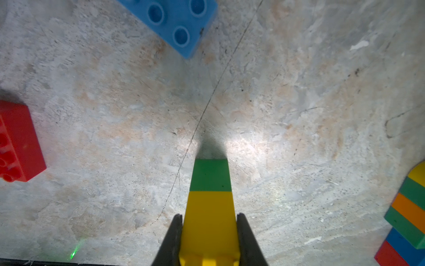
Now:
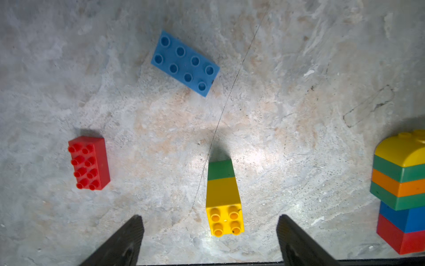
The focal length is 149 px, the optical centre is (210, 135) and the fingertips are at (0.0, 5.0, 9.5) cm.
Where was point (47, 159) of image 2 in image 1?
out of view
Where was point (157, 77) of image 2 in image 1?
[108, 11]
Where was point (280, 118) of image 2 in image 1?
[298, 111]
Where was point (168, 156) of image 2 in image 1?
[129, 145]
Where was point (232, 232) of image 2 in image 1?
out of view
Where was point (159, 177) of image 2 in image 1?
[116, 171]
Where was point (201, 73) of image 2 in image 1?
[182, 9]
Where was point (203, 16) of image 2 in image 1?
out of view
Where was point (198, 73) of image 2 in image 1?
[177, 8]
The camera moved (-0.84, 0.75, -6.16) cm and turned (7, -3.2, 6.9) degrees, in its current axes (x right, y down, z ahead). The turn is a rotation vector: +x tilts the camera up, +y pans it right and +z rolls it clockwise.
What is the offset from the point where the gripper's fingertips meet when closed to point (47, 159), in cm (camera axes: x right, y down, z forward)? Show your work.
Same point in image 1: out of view, so can't triangulate
Depth ~ 21.0 cm
Right of the camera ~ -22.9 cm
Down from the camera ~ 3.1 cm
Offset = (right, down, depth) - fingertips = (-22.9, 3.1, 21.0) - (0.0, 5.0, 9.5) = (-22.9, -1.9, 11.5) cm
If I closed now, would that point be between the fingertips? no
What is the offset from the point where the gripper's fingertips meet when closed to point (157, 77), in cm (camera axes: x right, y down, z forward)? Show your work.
Same point in image 1: (108, 11)
Lens distortion: small
With the camera's turn undone = (108, 11) rotated by (-7, 3.2, -6.9) degrees = (116, 53)
Parallax in x = 116 - 157 = -41 px
Pixels from centre = 116 - 210 = -94 px
Depth = (focal length * move right - pixels from centre * move ahead) / parallax = (149 * (-0.84) - (-94) * (-6.16)) / (-41) = (-125.16 - 579.04) / (-41) = -704.2 / (-41) = 17.2 cm
Right of the camera ~ -6.1 cm
Down from the camera ~ -6.3 cm
Offset = (right, down, depth) - fingertips = (-6.1, -6.3, 17.2) - (0.0, 5.0, 9.5) = (-6.1, -11.3, 7.7) cm
If I closed now, would that point be between the fingertips? no
